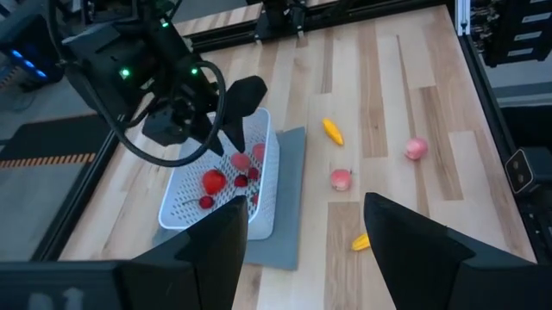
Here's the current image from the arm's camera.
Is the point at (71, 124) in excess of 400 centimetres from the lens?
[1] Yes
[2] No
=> 2
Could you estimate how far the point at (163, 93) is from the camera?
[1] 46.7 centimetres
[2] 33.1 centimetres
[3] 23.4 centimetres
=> 2
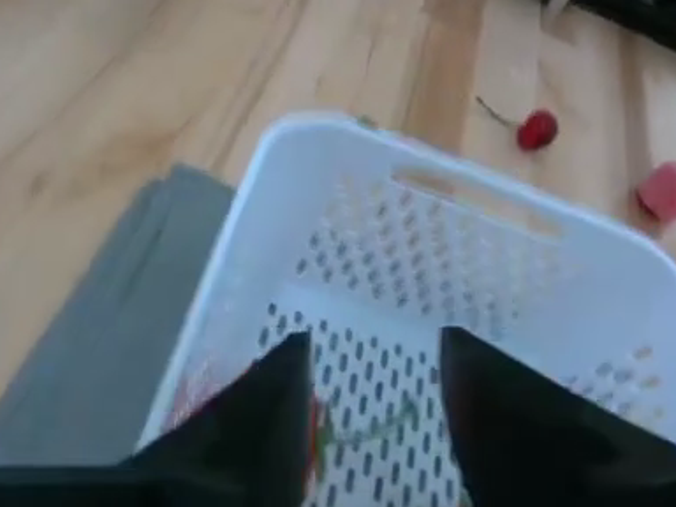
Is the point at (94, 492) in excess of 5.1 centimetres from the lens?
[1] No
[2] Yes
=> 1
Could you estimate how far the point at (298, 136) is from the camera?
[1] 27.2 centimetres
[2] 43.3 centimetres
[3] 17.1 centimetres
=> 3
